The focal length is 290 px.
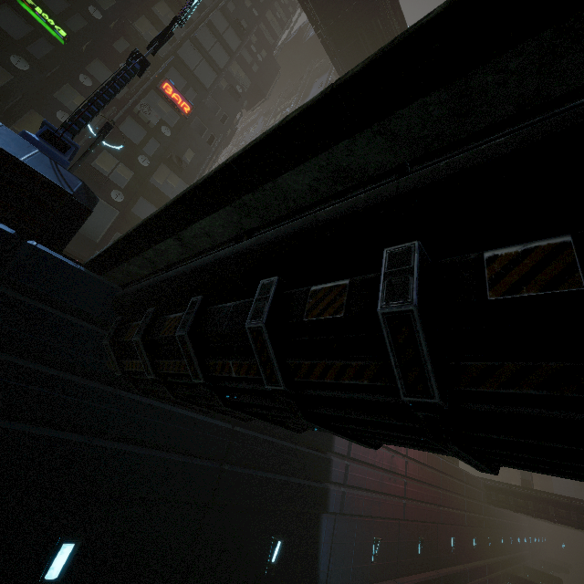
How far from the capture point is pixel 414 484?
1588cm

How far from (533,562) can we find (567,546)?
93.8 feet

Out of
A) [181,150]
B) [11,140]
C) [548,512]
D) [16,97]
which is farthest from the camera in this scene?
[548,512]

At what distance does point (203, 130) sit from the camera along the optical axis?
23.2 meters

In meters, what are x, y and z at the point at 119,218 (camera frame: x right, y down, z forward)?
(-10.22, -4.34, 17.25)

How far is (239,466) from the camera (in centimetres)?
802

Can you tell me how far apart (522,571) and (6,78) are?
6340cm

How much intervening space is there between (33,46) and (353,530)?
26163mm

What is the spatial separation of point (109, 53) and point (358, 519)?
28726 mm

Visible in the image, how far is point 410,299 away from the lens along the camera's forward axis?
180cm

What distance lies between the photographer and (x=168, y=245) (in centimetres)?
461

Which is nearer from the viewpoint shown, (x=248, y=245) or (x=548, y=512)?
(x=248, y=245)

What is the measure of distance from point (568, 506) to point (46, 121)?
38783 millimetres

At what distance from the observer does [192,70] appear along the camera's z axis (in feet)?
69.5

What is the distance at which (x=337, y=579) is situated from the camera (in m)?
10.3

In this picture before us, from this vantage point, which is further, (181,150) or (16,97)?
(181,150)

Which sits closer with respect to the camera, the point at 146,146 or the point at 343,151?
the point at 343,151

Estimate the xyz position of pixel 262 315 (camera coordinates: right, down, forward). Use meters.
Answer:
(-0.27, 0.21, 2.68)

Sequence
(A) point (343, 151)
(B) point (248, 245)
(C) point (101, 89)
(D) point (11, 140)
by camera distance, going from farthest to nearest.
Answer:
(C) point (101, 89)
(D) point (11, 140)
(B) point (248, 245)
(A) point (343, 151)

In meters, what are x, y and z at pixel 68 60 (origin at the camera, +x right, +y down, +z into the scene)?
(-12.16, -12.61, 15.91)

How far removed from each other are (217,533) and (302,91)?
4803 centimetres

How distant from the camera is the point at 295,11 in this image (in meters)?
36.4

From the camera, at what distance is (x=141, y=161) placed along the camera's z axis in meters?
17.2
